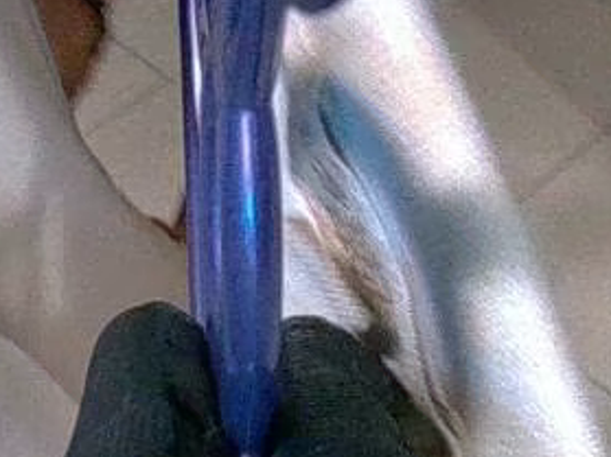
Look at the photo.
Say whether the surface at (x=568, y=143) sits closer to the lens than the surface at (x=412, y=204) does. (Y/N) N
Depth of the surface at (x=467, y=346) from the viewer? 10 cm or so.
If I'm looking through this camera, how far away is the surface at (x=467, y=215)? It's roughly 10 cm from the lens.
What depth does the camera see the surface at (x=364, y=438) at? It's 7 cm away.
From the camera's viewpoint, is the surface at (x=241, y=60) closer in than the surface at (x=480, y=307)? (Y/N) Y
